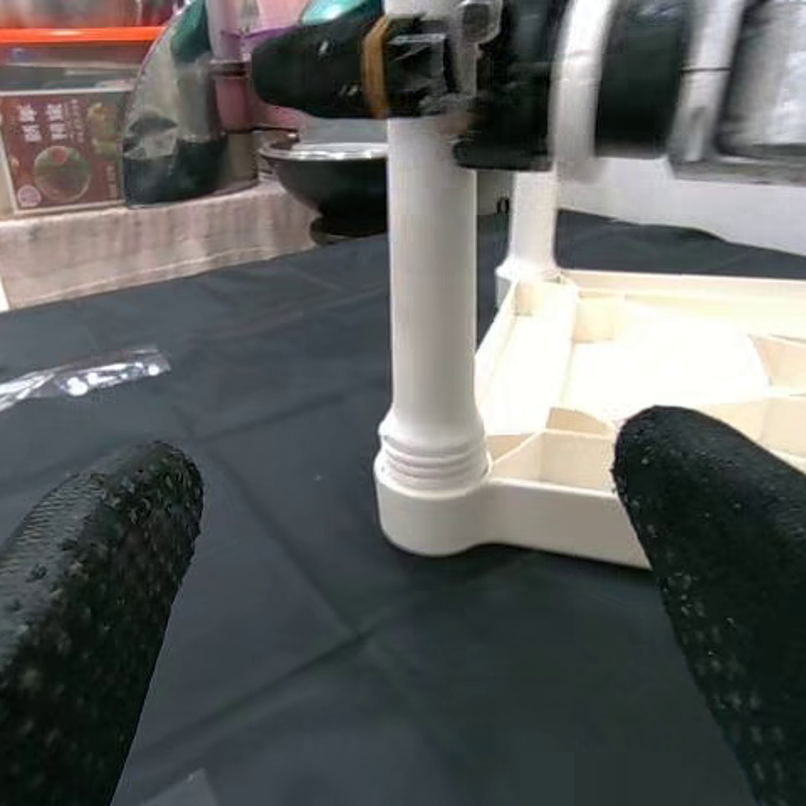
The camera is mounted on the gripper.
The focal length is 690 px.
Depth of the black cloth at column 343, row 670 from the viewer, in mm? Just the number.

251

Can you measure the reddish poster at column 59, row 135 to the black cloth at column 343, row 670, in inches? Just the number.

40.9

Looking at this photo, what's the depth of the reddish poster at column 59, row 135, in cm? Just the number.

103.6

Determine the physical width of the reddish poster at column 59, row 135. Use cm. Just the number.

16.4

